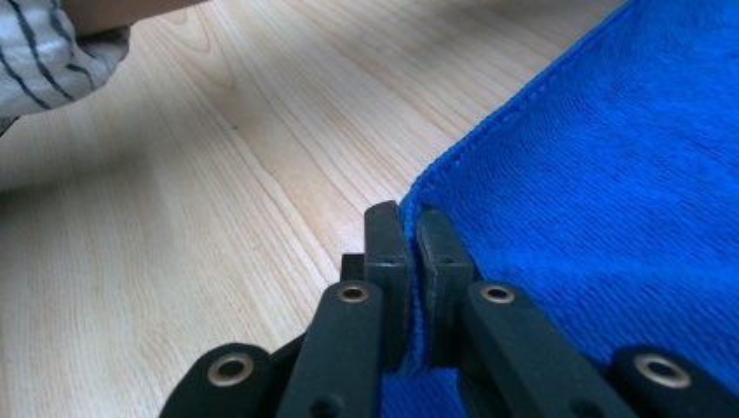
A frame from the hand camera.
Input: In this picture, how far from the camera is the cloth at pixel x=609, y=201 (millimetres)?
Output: 121 millimetres.
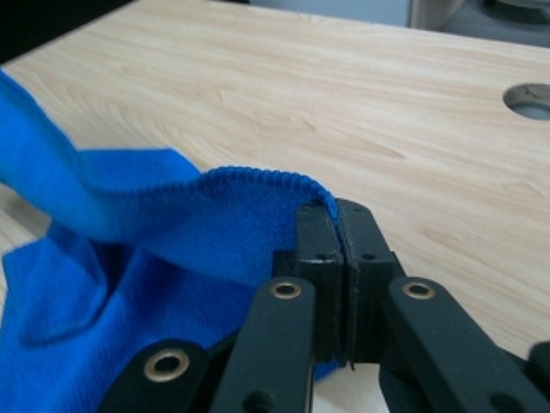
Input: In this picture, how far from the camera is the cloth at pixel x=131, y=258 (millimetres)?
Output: 218 millimetres.
